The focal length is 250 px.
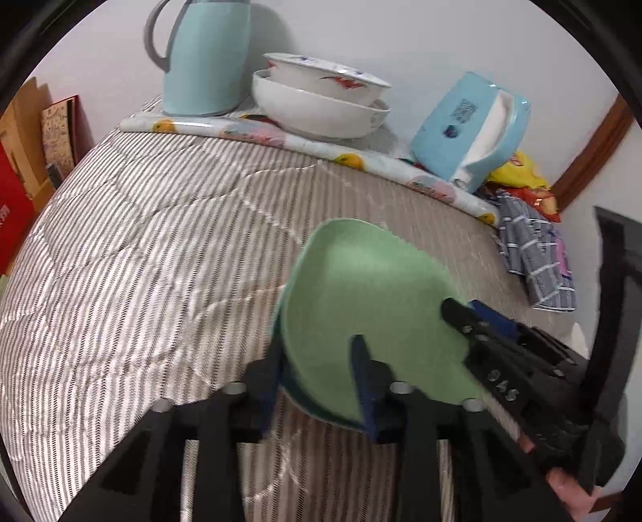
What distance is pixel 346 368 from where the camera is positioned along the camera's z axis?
0.14 metres

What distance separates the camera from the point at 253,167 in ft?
0.80

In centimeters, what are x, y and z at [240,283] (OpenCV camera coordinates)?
(-5.7, 0.3, 17.8)

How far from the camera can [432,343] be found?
0.16 metres

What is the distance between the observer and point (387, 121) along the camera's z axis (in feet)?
1.29

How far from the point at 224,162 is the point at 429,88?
1.279 feet

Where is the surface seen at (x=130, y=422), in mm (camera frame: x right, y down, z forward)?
(-122, 93, 105)

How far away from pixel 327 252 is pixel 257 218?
0.255 feet

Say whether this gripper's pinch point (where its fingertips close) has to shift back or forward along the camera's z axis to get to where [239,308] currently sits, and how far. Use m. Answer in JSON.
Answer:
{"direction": "forward", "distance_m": 0.038}

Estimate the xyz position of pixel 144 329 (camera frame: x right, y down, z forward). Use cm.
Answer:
(-12.1, 3.5, 13.9)

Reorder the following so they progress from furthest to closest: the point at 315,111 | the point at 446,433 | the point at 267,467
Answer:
1. the point at 315,111
2. the point at 267,467
3. the point at 446,433

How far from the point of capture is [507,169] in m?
0.34

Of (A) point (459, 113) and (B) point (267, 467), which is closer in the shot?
(B) point (267, 467)

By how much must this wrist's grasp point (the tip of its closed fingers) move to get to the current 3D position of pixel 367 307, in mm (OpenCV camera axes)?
(36, -15, 43)

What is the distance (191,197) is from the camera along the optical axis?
0.661ft

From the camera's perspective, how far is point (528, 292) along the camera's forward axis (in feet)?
0.99

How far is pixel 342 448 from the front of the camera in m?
0.14

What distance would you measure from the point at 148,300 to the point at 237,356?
0.260 feet

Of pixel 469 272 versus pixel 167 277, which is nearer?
pixel 167 277

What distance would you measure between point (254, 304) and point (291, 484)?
0.428 ft

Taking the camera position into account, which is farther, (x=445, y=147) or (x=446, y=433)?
(x=445, y=147)

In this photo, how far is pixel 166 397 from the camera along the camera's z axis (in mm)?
124

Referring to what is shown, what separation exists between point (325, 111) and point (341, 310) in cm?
21.3

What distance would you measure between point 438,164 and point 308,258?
306 millimetres

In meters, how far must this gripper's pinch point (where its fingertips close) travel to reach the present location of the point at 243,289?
0.08

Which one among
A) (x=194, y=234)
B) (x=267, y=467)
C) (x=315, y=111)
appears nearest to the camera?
(x=267, y=467)

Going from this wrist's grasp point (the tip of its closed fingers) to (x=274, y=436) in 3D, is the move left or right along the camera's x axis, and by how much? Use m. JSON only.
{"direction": "left", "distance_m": 0.027}
